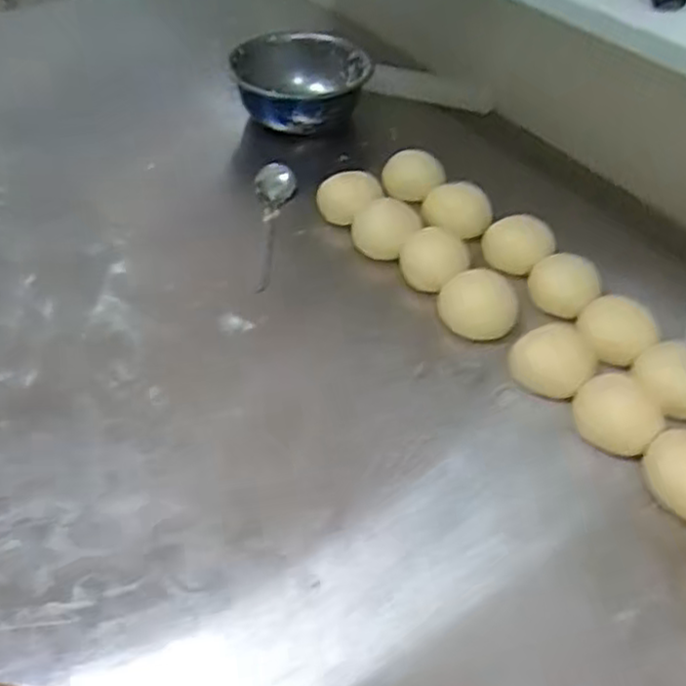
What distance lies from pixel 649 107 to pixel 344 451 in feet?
3.97

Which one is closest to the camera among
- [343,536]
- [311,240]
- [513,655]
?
[513,655]

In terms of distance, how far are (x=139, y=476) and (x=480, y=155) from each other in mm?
529

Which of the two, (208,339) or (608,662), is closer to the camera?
(608,662)

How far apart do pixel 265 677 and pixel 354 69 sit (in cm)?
67.4

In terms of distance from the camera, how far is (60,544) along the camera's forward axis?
0.47 meters

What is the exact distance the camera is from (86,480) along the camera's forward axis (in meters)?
0.50

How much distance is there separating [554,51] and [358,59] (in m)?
0.61

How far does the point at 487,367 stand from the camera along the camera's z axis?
58.7cm

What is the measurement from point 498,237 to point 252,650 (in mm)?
409

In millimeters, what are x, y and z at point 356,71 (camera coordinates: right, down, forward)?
(16, -319, 851)

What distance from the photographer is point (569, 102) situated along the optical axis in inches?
56.55

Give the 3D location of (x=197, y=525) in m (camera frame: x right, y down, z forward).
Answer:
(-0.095, 0.118, 0.484)

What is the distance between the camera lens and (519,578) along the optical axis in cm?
46.5

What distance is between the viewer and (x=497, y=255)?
2.177ft

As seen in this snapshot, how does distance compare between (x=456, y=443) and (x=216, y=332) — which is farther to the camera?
(x=216, y=332)

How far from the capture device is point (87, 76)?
1067mm

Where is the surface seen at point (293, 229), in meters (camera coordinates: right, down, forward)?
(-0.049, -0.111, 0.717)

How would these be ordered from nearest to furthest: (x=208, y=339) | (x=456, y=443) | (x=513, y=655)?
1. (x=513, y=655)
2. (x=456, y=443)
3. (x=208, y=339)

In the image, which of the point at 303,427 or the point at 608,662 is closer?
the point at 608,662

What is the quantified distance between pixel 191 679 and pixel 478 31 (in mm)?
1097

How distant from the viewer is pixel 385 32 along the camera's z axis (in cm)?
115.4

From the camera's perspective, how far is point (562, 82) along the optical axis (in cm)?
139.0
